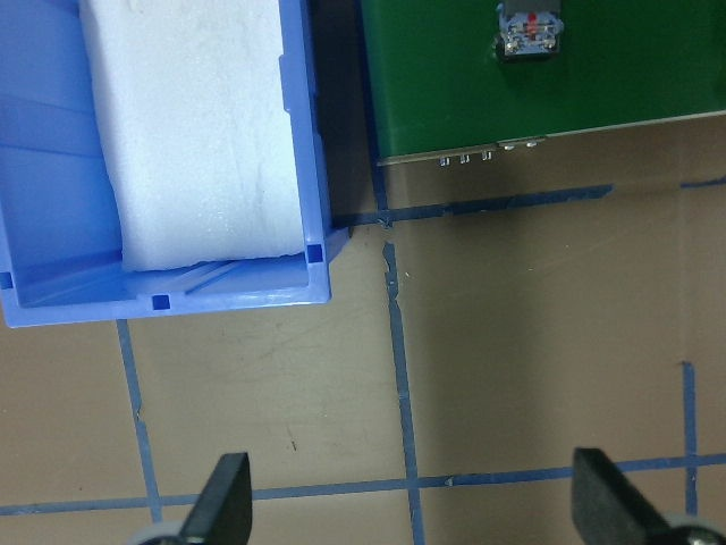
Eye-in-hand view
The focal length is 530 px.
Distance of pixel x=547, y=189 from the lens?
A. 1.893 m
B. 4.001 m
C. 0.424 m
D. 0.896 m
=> C. 0.424 m
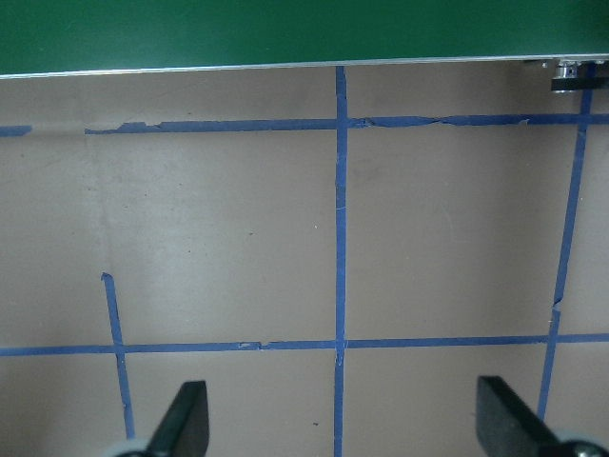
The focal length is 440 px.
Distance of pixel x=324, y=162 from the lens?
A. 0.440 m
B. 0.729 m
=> A. 0.440 m
